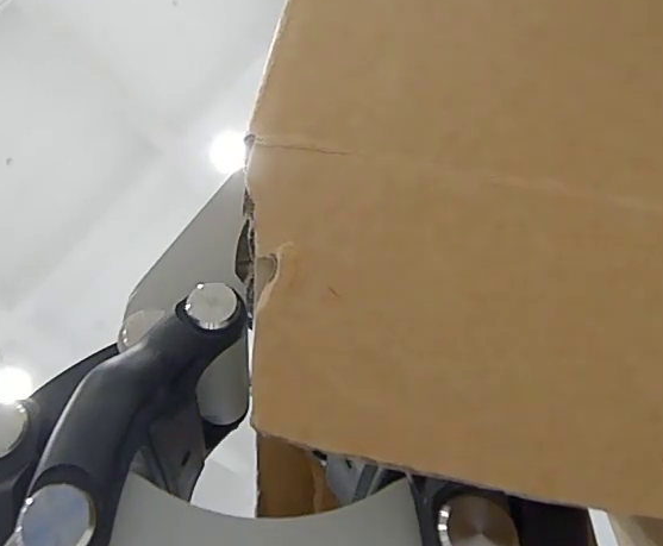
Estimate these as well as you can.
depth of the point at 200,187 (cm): 419.9
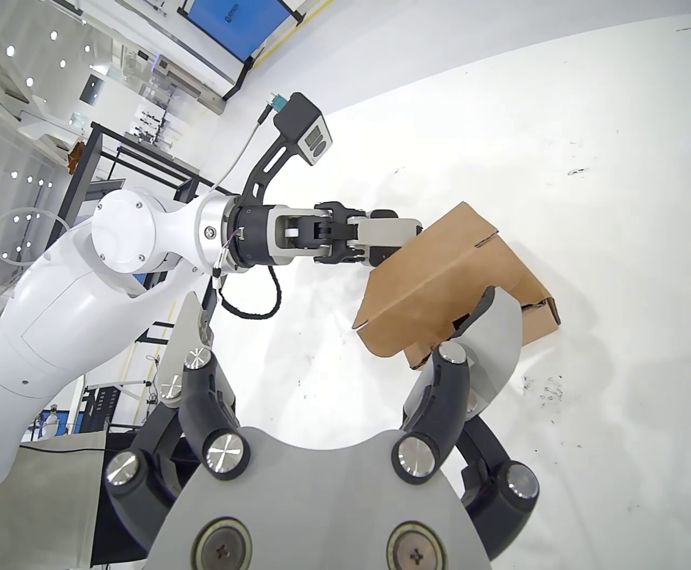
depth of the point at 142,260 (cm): 22.1
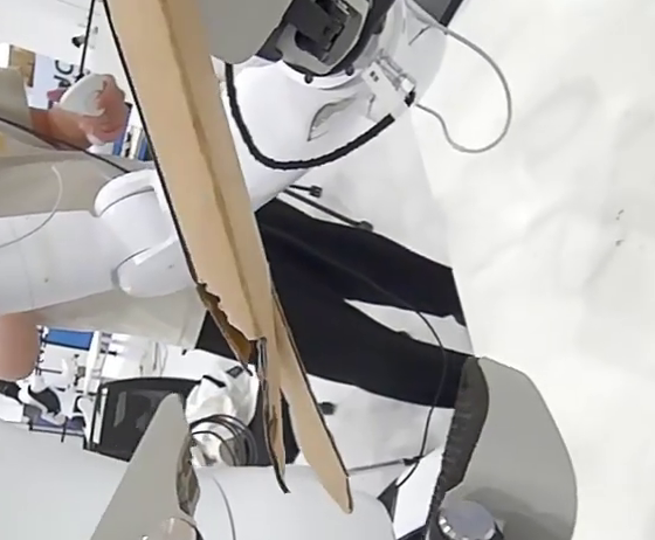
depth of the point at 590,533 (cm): 35.3
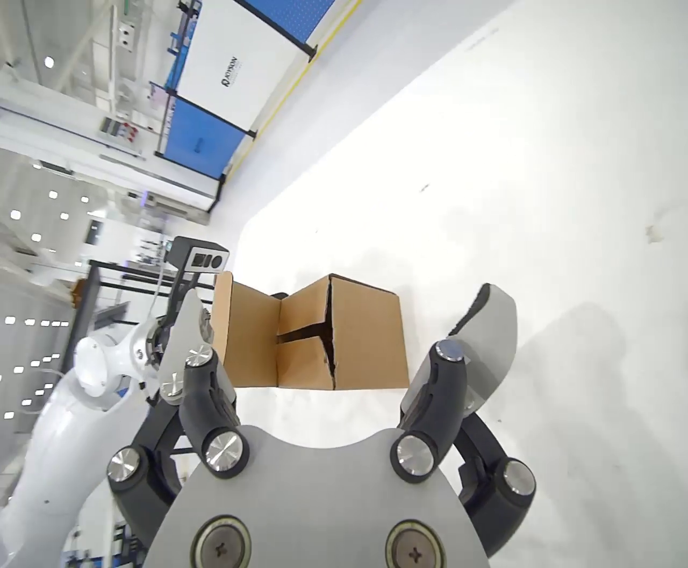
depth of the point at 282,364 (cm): 23.3
